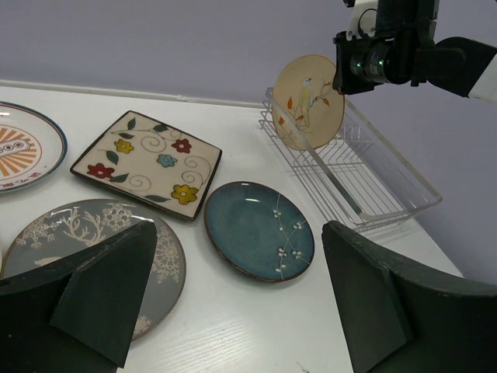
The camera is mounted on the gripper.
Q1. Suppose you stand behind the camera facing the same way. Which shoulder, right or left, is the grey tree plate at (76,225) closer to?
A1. Left.

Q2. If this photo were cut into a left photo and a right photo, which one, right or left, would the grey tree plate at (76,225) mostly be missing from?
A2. Right.

